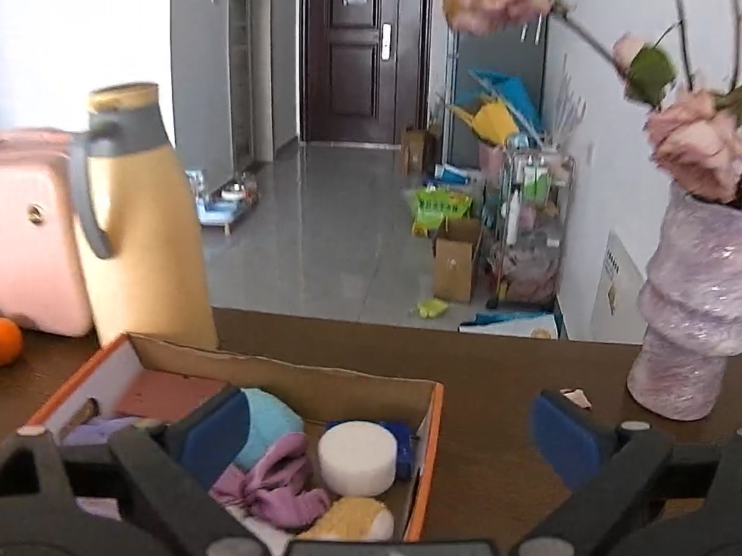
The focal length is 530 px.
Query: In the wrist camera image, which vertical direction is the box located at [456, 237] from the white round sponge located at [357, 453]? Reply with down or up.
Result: up
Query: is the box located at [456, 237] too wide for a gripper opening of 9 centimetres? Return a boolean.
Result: true
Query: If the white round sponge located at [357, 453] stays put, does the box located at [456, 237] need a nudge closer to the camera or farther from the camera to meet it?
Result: closer
